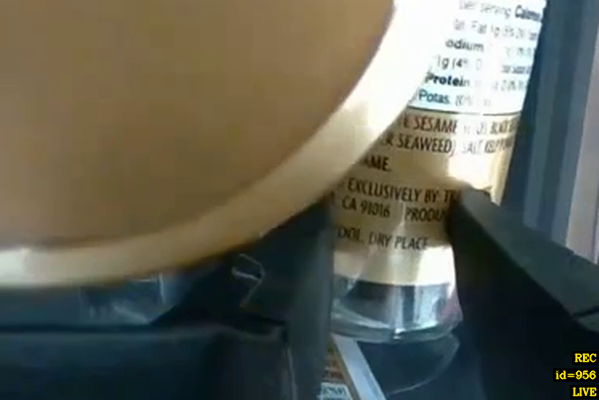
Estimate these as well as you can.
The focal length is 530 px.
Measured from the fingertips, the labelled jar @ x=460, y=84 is 3.1 cm away.
